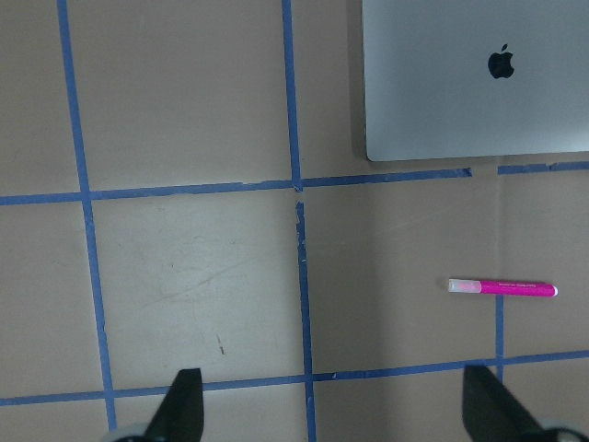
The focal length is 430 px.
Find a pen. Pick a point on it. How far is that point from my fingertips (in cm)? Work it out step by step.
Where the fingertips would meet: pixel (330, 375), depth ≈ 16.0 cm
Pen: pixel (503, 288), depth ≈ 51.7 cm
Ahead = object depth − fingertip depth = 51.7 − 16.0 = 35.7 cm
Right of the fingertips ≈ 23.8 cm
Down from the fingertips ≈ 2.2 cm
Total distance = √(ahead² + right² + down²) = √(35.7² + 23.8² + 2.2²) = 43.0 cm
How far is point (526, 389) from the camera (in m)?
0.547
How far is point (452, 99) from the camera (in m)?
0.484
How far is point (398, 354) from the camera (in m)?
0.531
